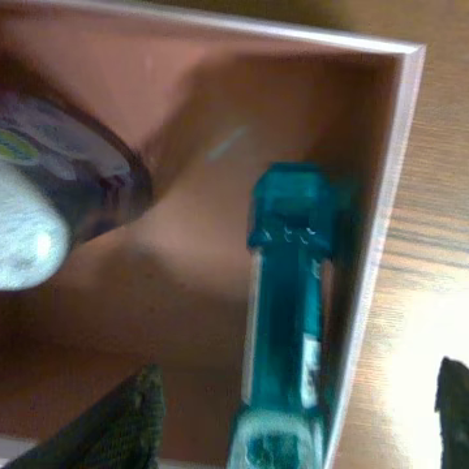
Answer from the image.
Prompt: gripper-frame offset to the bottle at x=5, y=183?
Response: 9.1 cm to the left / 2.9 cm up / 5.9 cm forward

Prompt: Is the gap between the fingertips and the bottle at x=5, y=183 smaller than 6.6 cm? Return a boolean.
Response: False

